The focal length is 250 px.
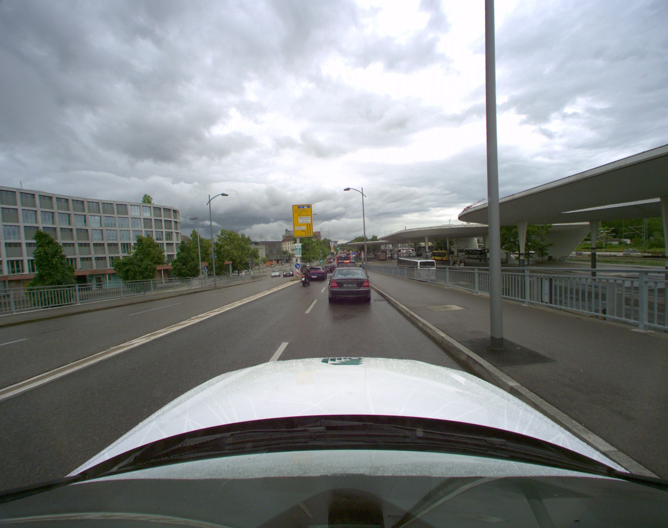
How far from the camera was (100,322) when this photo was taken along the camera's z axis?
7945 mm

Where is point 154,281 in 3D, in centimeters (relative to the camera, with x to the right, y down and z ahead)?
(-1320, 136, 1790)

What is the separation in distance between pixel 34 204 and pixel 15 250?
1068 cm

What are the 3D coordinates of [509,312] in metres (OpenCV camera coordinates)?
(4.05, 1.16, 5.92)

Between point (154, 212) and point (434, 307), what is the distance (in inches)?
3624

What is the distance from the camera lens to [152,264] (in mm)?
17966

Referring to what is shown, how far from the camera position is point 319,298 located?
36.6 ft

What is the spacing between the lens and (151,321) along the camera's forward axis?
25.0 feet

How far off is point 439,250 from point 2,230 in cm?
10555

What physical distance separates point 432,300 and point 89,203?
91323mm

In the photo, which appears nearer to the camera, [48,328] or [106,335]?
[106,335]

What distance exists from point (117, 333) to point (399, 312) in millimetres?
7588

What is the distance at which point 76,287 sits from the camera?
12.5m

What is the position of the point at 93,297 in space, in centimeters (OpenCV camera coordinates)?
(-1320, 189, 1347)

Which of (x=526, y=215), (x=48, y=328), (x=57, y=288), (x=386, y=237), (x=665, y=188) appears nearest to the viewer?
(x=48, y=328)

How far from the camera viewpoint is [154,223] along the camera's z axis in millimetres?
76290

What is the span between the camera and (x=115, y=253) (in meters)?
68.8

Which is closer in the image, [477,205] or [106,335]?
[106,335]

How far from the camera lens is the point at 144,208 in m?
74.3

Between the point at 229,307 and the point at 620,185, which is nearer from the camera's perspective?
the point at 229,307

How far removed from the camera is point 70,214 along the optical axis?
2434 inches

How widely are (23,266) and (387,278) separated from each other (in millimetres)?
80103

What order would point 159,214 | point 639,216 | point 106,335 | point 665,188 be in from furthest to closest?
point 159,214, point 639,216, point 665,188, point 106,335
